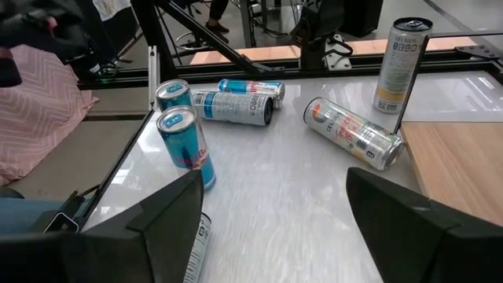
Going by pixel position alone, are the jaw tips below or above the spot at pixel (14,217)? Above.
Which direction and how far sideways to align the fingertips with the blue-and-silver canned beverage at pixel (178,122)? 10.1 cm to the left.
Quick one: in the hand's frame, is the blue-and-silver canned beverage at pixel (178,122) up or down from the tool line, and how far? 3.6 cm down.
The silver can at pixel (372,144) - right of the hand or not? Yep.
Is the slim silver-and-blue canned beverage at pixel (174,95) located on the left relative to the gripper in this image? Yep.
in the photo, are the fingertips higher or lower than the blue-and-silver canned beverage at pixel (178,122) Lower.
